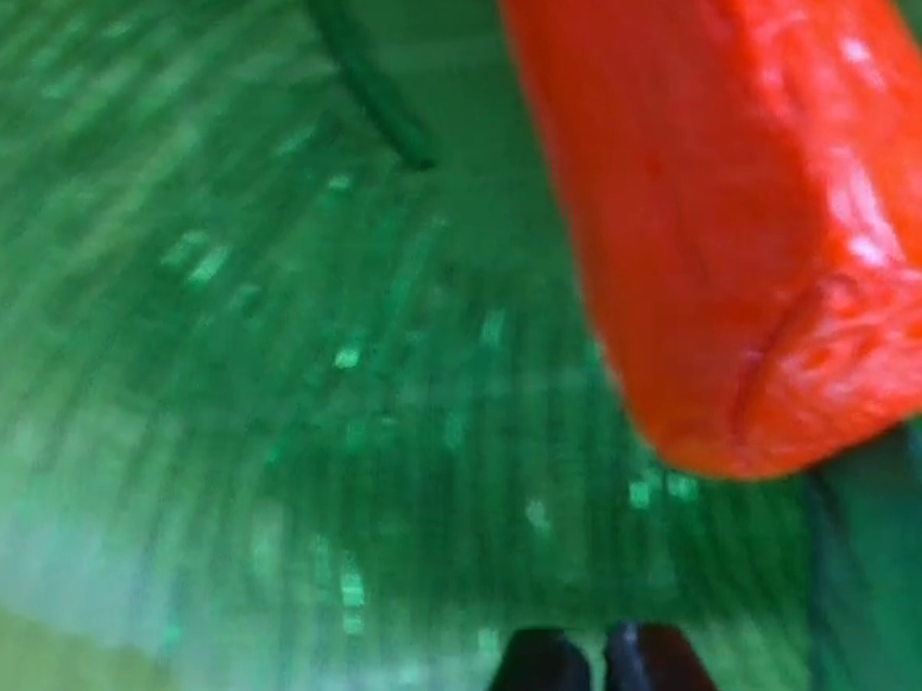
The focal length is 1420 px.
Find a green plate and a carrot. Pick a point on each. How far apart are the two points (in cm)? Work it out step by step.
Green plate: at (84, 401), depth ≈ 15.3 cm
Carrot: at (763, 177), depth ≈ 12.1 cm
Difference across the image ≈ 7.1 cm
Depth difference = 15.3 - 12.1 = 3.2 cm
Total distance = sqrt(difference across the image^2 + depth difference^2) = sqrt(7.1^2 + 3.2^2) = 7.8 cm
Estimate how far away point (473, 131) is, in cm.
15.6
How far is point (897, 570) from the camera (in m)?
0.147
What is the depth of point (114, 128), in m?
0.148
